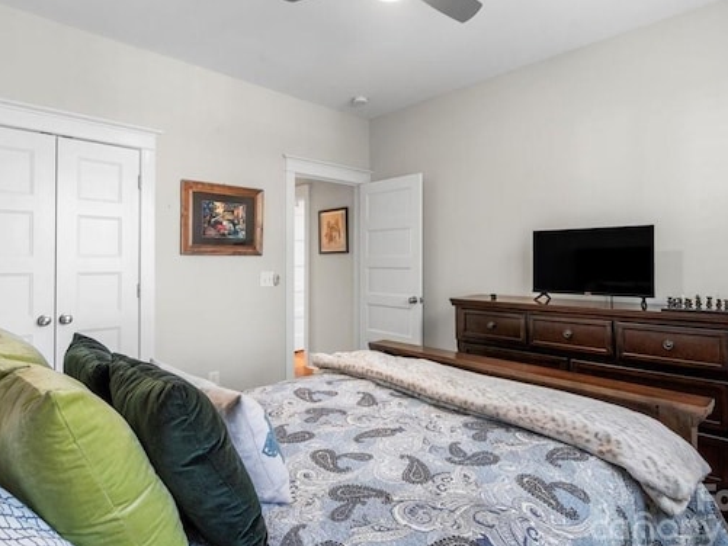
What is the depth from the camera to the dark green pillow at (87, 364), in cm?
125.3
